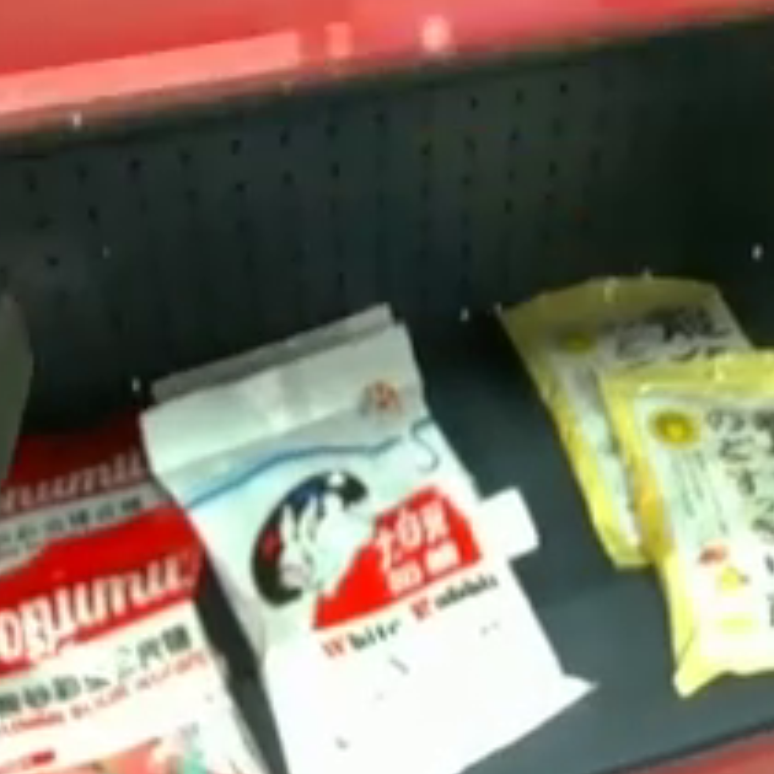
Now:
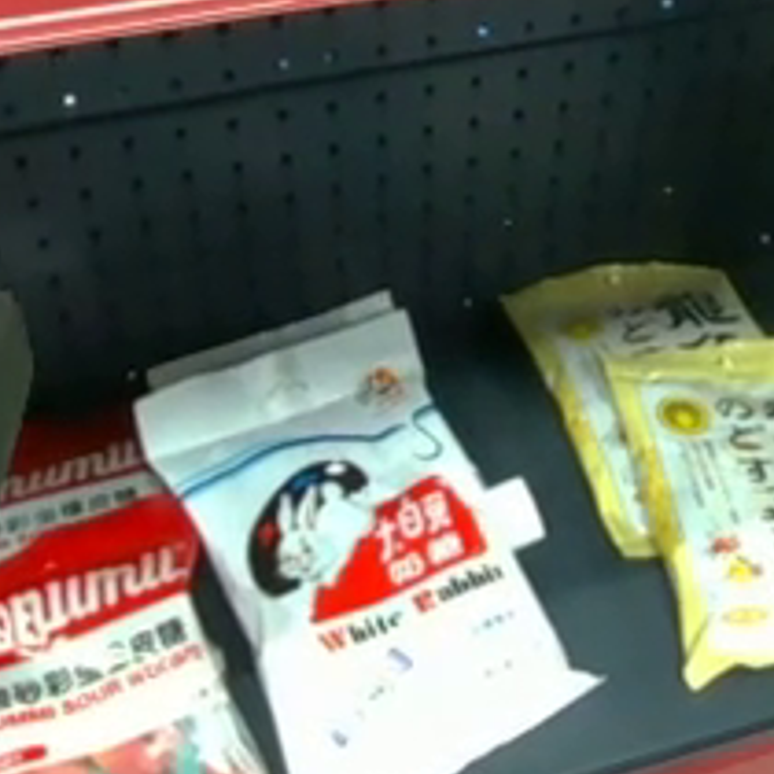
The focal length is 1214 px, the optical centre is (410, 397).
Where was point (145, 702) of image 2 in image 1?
[151, 707]
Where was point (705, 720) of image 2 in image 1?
[697, 724]
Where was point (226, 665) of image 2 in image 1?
[230, 671]
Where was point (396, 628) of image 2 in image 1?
[394, 635]
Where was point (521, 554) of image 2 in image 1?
[516, 563]
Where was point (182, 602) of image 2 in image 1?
[187, 610]
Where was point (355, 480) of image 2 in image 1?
[355, 492]
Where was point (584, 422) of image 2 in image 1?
[578, 434]
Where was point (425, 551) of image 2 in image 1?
[423, 560]
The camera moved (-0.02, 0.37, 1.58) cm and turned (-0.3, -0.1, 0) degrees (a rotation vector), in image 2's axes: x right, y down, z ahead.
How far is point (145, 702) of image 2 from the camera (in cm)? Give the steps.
Match in image 1: (151, 707)
Lens distortion: small
Corrected for the turn = (151, 707) rotated by (0.3, 0.1, 0) degrees = (154, 700)
Parallax in x = 154 - 145 = 9 px, too small to triangulate
Estimated depth ≈ 49.4 cm
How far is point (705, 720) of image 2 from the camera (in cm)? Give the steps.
Match in image 1: (697, 724)
Lens distortion: small
Corrected for the turn = (697, 724) rotated by (0.3, 0.1, 0) degrees = (699, 717)
Parallax in x = 699 - 705 = -6 px, too small to triangulate
Estimated depth ≈ 52.6 cm
